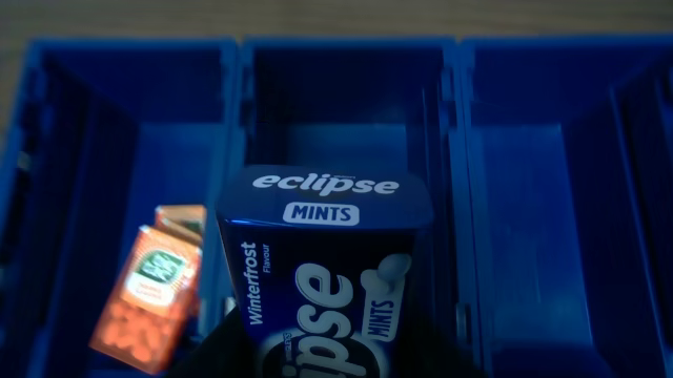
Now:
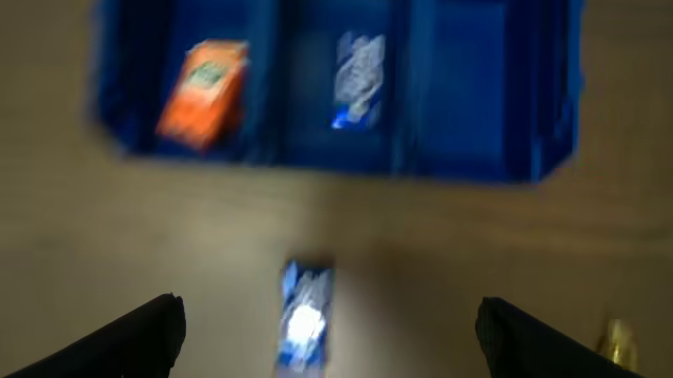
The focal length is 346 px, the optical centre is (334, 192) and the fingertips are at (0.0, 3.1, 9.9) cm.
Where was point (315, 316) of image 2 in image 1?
out of view
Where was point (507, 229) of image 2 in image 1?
out of view
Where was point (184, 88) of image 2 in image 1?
[128, 289]
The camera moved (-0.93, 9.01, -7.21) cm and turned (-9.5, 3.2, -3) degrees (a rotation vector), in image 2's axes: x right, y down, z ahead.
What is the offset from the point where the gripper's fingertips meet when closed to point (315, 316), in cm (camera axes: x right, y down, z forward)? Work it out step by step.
Match in image 1: out of view, so can't triangulate
Estimated depth ≈ 25.7 cm
Right of the camera = (x − centre x) × depth ÷ focal length = (315 − 334) × 25.7 ÷ 346 = -1.4 cm
Down from the camera = (y − centre y) × depth ÷ focal length = (316 − 192) × 25.7 ÷ 346 = 9.2 cm
From the fingertips = (right, down, depth) − fingertips = (-1.4, 9.2, 25.7) − (0.0, 3.1, 9.9) = (-1.4, 6.1, 15.8) cm
Between the fingers? no
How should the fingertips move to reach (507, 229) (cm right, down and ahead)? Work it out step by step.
Match in image 1: out of view, so can't triangulate
Estimated depth ≈ 29.0 cm
Right of the camera = (x − centre x) × depth ÷ focal length = (507 − 334) × 29.0 ÷ 346 = 14.5 cm
Down from the camera = (y − centre y) × depth ÷ focal length = (229 − 192) × 29.0 ÷ 346 = 3.1 cm
From the fingertips = (right, down, depth) − fingertips = (14.5, 3.1, 29.0) − (0.0, 3.1, 9.9) = (14.5, 0.0, 19.1) cm
Between the fingers? no
